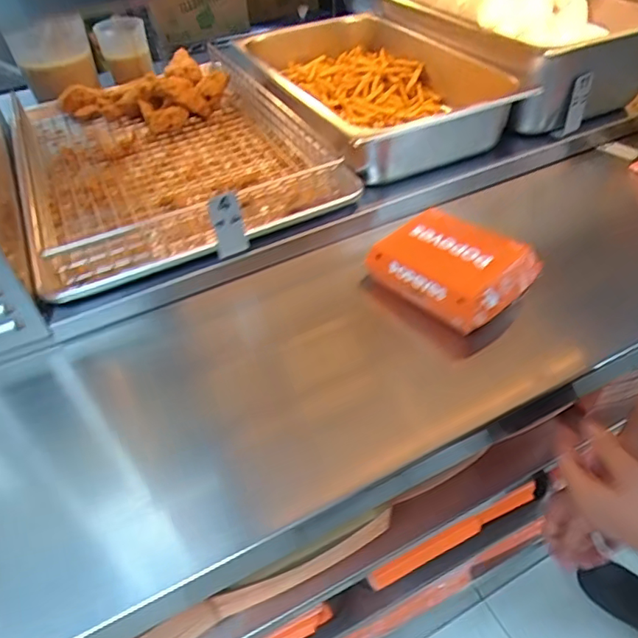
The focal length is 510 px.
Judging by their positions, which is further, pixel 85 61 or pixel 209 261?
pixel 85 61

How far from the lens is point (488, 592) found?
1119mm

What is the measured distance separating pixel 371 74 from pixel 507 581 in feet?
3.64

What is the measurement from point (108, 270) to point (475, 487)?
1.998ft

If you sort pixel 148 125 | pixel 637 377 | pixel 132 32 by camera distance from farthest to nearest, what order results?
pixel 132 32
pixel 148 125
pixel 637 377

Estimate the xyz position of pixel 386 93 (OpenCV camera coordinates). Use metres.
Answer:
(0.126, -0.422, 0.950)

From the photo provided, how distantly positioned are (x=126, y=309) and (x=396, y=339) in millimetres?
455

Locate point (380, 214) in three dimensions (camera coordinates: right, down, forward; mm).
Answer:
(92, -157, 761)

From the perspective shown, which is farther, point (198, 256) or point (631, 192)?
point (631, 192)

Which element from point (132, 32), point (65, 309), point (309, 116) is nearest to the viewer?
point (65, 309)

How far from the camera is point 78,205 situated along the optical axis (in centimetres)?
78.4

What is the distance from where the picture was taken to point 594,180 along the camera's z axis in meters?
0.89

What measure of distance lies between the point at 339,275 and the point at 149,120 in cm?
50.1

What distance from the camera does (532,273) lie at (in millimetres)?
596

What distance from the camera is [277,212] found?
0.73m

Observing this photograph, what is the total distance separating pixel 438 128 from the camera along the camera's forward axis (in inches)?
28.73

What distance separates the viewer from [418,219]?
662 mm

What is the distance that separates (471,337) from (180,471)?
51.7cm

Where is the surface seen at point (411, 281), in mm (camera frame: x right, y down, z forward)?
(111, -46, 609)

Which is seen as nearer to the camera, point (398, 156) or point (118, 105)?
point (398, 156)

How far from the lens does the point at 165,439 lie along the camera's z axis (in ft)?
2.44

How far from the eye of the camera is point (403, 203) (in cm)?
76.8

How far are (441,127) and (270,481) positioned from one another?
651 mm
